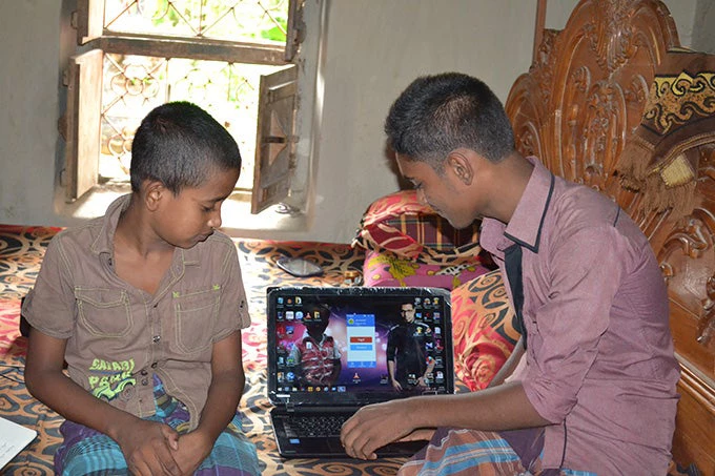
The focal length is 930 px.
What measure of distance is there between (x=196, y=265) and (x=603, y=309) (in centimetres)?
90

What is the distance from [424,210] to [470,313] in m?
0.74

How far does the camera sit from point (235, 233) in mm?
4223

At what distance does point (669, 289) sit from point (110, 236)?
1.33 meters

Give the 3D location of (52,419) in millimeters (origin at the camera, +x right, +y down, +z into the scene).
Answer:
(-788, 469, 2398)

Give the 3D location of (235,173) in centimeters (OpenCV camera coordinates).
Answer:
(-26, -13, 194)

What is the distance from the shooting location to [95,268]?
199 cm

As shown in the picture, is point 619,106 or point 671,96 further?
point 619,106

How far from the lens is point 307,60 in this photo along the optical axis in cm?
433

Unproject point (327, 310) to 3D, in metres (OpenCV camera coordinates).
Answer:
(-0.08, 0.19, 2.49)

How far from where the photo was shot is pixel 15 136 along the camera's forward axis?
409 cm

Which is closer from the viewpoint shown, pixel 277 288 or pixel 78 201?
pixel 277 288

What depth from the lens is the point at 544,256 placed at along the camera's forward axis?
1849 mm

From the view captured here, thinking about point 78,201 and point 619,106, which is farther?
point 78,201

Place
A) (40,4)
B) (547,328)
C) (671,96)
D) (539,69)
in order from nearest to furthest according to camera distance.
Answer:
(547,328) < (671,96) < (539,69) < (40,4)

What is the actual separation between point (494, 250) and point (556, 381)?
39cm

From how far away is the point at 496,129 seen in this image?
1.87m

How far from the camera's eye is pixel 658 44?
244 centimetres

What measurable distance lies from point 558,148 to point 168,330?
1.49 meters

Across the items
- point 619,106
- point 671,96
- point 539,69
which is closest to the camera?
point 671,96

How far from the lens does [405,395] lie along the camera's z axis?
8.01 feet

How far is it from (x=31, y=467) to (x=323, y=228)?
2.30 metres

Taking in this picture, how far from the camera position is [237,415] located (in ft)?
7.27
